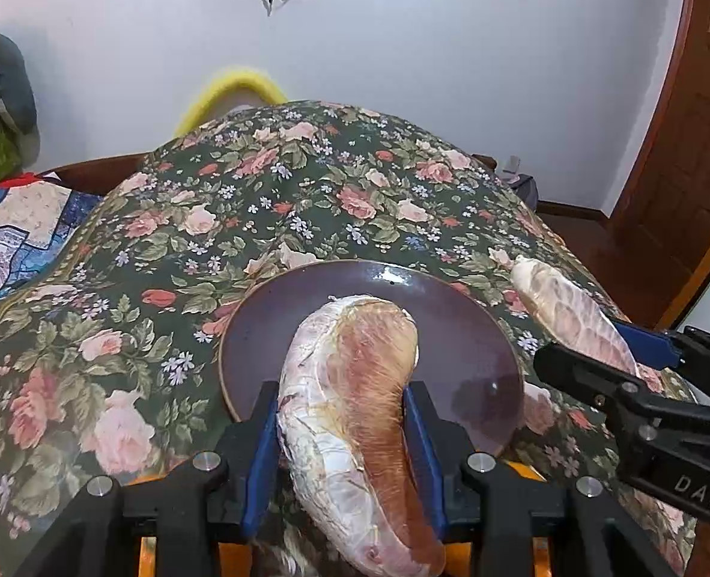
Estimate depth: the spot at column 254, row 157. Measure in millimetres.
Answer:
Approximately 466mm.
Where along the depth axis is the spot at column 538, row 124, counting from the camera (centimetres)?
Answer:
It's 150.6cm away.
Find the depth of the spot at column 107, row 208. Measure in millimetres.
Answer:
It's about 425mm away.
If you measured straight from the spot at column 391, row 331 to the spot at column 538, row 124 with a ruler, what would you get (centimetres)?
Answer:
Roughly 182.4cm in a straight line.
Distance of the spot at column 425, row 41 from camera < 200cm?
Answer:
yep
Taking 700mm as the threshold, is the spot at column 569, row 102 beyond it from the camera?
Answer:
yep
